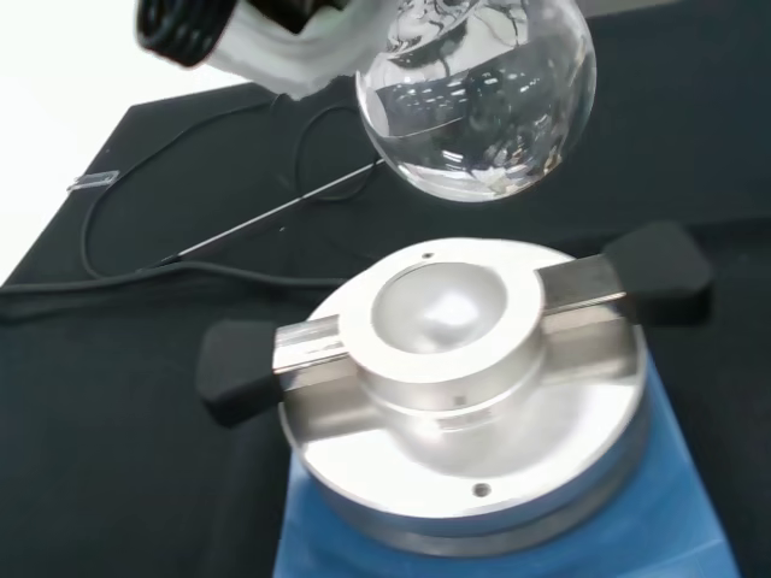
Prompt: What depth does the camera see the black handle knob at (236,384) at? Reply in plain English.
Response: Its depth is about 27.3 cm.

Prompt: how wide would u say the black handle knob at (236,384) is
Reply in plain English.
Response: Approximately 2.8 cm.

